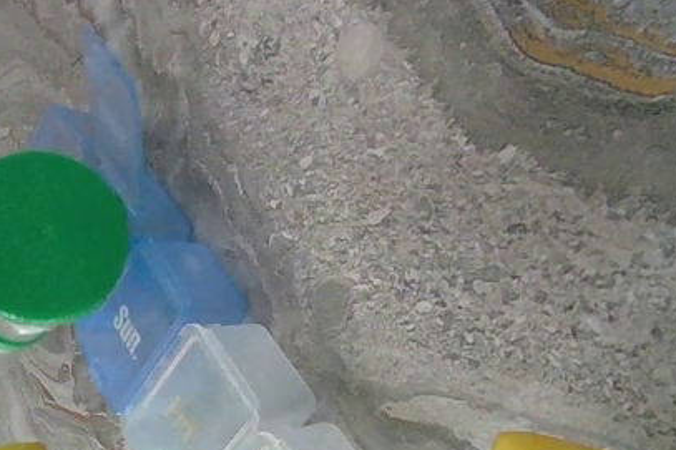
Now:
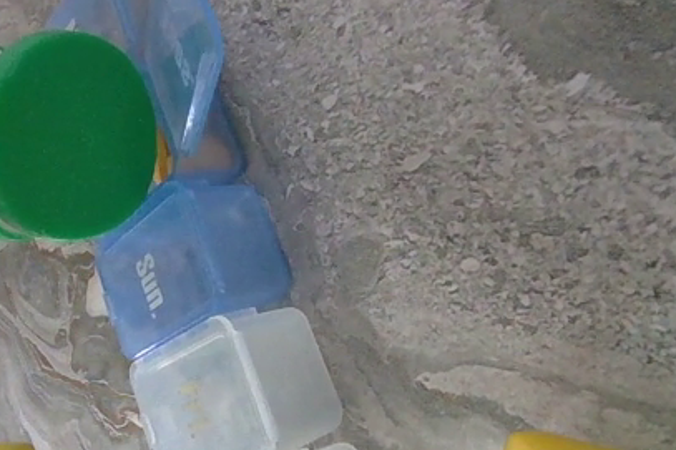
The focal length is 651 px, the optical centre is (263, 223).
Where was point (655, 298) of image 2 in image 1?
[572, 335]
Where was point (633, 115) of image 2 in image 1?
[551, 181]
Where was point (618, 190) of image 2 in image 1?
[541, 243]
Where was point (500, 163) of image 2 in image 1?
[447, 219]
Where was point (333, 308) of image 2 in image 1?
[309, 344]
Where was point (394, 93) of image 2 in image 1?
[360, 157]
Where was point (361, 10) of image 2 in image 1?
[332, 84]
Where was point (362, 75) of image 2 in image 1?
[333, 140]
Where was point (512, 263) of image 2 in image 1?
[458, 305]
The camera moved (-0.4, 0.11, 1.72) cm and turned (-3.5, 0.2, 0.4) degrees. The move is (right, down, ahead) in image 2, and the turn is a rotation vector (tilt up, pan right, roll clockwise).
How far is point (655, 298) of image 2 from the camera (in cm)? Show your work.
Same point in image 1: (572, 335)
Lens distortion: small
With the camera's turn undone = (572, 335) rotated by (3.5, -0.2, -0.4) degrees = (567, 292)
Parallax in x = 567 − 655 = -88 px
Pixels from centre = 567 − 263 = 304 px
Depth = (focal length × move right − pixels from centre × move ahead) ÷ parallax = (651 × (-0.4) − 304 × 1.72) ÷ (-88) = (-260.4 − 522.88) ÷ (-88) = -783.28 ÷ (-88) = 8.9 cm
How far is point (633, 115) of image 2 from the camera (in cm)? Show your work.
Same point in image 1: (551, 181)
Lens distortion: small
With the camera's turn undone = (551, 181) rotated by (3.5, -0.2, -0.4) degrees = (550, 139)
Parallax in x = 550 − 633 = -83 px
Pixels from centre = 550 − 263 = 287 px
Depth = (focal length × move right − pixels from centre × move ahead) ÷ parallax = (651 × (-0.4) − 287 × 1.72) ÷ (-83) = (-260.4 − 493.64) ÷ (-83) = -754.04 ÷ (-83) = 9.1 cm
